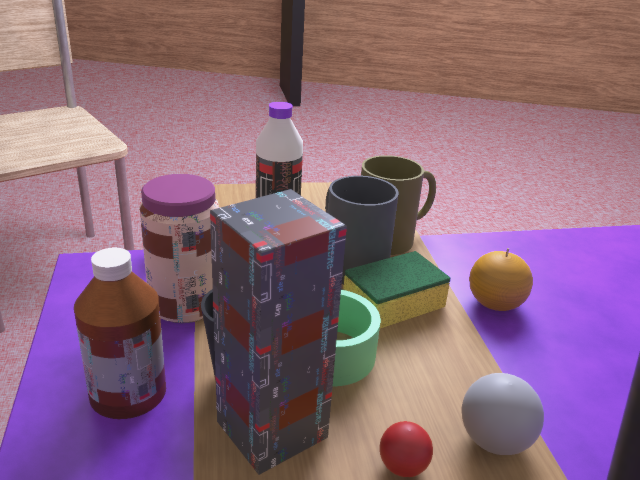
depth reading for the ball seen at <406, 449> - 48.5 cm
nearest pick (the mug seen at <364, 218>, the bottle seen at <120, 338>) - the bottle
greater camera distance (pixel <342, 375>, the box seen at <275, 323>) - pixel <342, 375>
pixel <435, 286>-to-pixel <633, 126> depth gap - 287.7 cm
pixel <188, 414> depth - 55.3 cm
